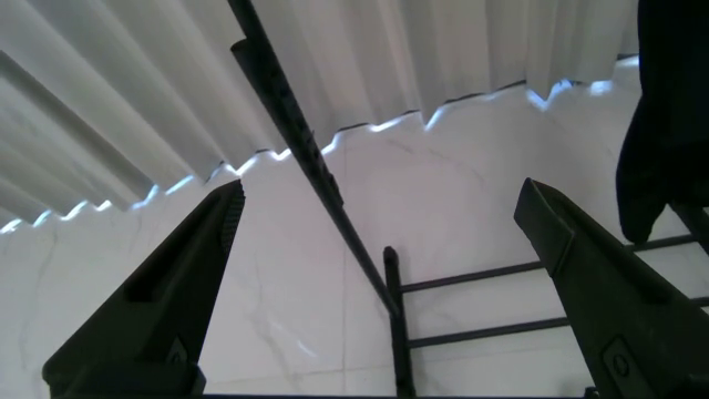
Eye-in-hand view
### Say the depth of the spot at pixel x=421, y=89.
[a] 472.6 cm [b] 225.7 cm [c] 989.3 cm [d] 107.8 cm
d

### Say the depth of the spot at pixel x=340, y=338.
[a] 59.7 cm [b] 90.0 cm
b

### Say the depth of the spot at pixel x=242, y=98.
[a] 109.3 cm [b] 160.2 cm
a

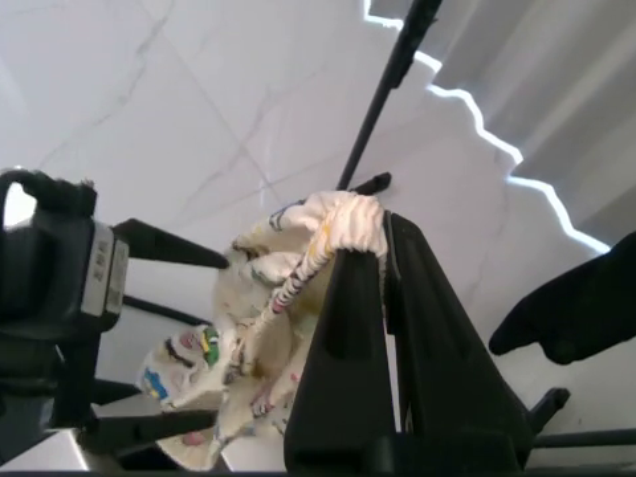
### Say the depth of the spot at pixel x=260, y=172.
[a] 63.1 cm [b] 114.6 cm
b

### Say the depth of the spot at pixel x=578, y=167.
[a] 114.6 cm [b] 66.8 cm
a

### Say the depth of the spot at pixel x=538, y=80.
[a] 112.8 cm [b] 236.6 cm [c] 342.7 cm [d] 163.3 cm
a

